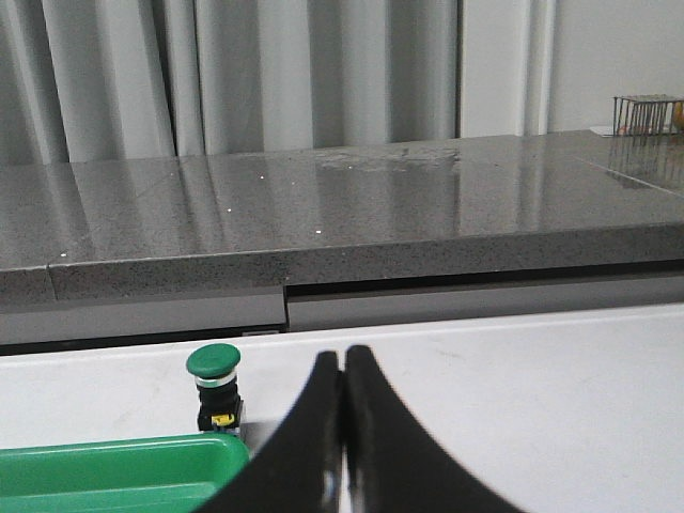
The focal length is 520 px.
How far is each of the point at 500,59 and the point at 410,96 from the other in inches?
7.56

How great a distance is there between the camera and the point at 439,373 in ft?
1.574

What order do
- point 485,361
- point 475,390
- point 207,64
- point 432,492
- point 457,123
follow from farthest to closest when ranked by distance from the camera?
1. point 457,123
2. point 207,64
3. point 485,361
4. point 475,390
5. point 432,492

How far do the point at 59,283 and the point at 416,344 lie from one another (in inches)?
14.19

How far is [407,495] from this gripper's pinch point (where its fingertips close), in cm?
5.4

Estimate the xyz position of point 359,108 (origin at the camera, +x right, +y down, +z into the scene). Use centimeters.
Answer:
(4.5, -29.1, 113.2)

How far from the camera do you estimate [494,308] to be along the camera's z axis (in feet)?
1.887

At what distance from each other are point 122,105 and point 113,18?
0.527ft

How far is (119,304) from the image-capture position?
55.4 centimetres

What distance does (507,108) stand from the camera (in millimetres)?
1112

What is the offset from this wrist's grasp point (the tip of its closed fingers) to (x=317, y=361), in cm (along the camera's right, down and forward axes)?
(-0.7, -0.8, -1.1)

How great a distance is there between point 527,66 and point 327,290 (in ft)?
2.480

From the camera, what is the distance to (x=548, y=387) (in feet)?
1.486

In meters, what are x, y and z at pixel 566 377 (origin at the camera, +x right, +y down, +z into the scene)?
(0.200, 0.117, 0.465)

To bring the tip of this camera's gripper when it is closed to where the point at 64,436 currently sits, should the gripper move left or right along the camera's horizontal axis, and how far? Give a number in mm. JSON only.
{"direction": "left", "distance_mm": 223}

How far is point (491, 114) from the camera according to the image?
111.6 centimetres

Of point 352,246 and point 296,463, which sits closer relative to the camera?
point 296,463

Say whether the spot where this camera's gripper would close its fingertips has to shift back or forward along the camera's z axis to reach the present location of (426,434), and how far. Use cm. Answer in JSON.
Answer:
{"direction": "back", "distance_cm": 3.7}

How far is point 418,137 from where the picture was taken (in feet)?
3.784

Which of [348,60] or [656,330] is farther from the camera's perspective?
[348,60]

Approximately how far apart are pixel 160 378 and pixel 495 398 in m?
0.304

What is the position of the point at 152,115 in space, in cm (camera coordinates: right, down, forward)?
(-37.5, -25.8, 106.6)

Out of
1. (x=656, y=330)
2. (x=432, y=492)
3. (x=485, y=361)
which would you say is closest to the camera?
(x=432, y=492)

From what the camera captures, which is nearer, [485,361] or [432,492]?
[432,492]

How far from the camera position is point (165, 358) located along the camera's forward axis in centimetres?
53.1

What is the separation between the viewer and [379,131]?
1.127m

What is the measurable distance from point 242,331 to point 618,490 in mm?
372
